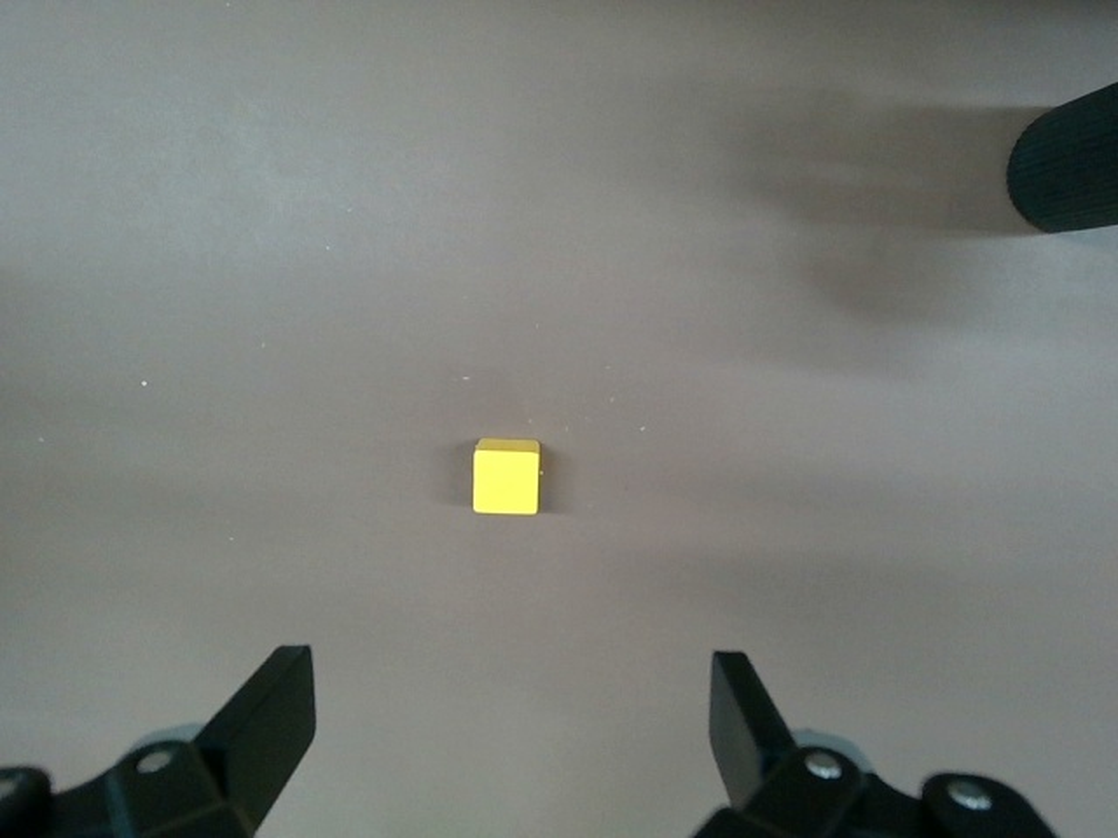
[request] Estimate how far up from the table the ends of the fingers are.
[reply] Approx. 0.402 meters
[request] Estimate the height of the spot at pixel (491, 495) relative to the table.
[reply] Approx. 0.050 meters
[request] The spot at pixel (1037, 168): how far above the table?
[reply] Approx. 0.042 meters
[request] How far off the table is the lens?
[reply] Approx. 0.553 meters
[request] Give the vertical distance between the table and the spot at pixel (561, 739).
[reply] Approx. 0.000 meters
